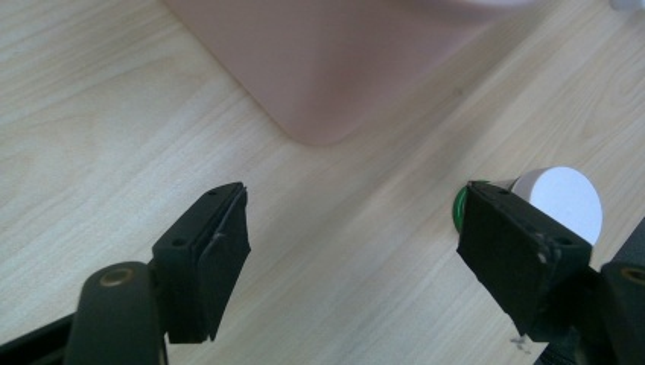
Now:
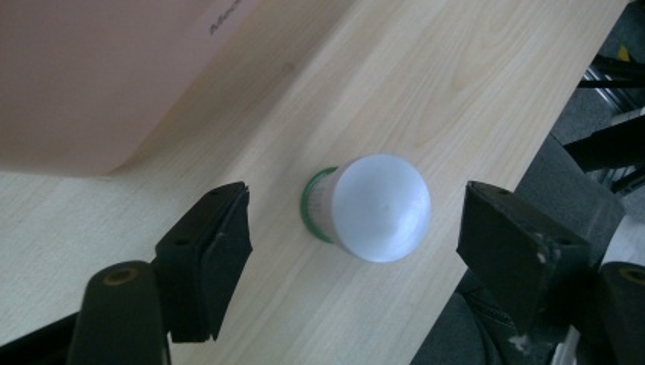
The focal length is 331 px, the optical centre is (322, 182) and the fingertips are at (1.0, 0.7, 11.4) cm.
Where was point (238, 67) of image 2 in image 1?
[420, 83]
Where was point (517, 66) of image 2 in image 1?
[641, 126]
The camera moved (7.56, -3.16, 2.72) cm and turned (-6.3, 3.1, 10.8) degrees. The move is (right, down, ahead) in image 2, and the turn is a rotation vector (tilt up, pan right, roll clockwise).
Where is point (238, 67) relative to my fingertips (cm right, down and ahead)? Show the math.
Match in image 1: (420, 83)
Lens distortion: small
Without the rotation = (420, 83) rotated by (6.3, -3.1, -10.8) degrees = (380, 28)
Disparity in x = 380 - 238 = 142 px
Pixels from centre = 380 - 322 = 58 px
Depth = (focal length * move right - pixels from centre * move ahead) / disparity = (331 * 7.56 - 58 * 2.72) / 142 = (2502.36 - 157.76) / 142 = 2344.6 / 142 = 16.5 cm
Right of the camera = (x - centre x) * depth / focal length = (238 - 322) * 16.5 / 331 = -4.2 cm
Down from the camera = (y - centre y) * depth / focal length = (67 - 182) * 16.5 / 331 = -5.7 cm
From the fingertips = (right, down, depth) - fingertips = (-4.2, -5.7, 16.5) - (1.0, 0.7, 11.4) = (-5.2, -6.4, 5.1) cm
Between the fingers? no
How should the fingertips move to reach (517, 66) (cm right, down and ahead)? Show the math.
Match in image 1: (641, 126)
Lens distortion: small
Without the rotation = (641, 126) rotated by (6.3, -3.1, -10.8) degrees = (599, 35)
Disparity in x = 599 - 517 = 82 px
Pixels from centre = 599 - 322 = 277 px
Depth = (focal length * move right - pixels from centre * move ahead) / disparity = (331 * 7.56 - 277 * 2.72) / 82 = (2502.36 - 753.44) / 82 = 1748.92 / 82 = 21.3 cm
Right of the camera ≈ 12.7 cm
Down from the camera ≈ -7.6 cm
From the fingertips = (right, down, depth) - fingertips = (12.7, -7.6, 21.3) - (1.0, 0.7, 11.4) = (11.7, -8.3, 9.9) cm
Between the fingers? no
